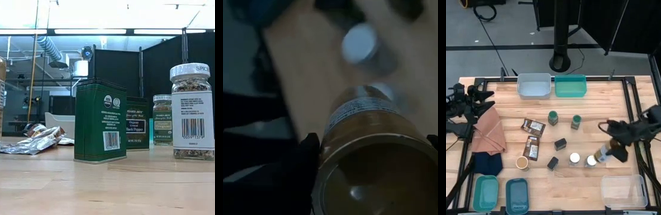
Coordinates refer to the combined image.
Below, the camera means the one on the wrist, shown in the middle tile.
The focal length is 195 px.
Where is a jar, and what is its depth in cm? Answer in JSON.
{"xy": [379, 161], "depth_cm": 8.9}
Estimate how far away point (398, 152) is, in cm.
8.7
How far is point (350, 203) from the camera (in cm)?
8.8
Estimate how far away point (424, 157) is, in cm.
8.3
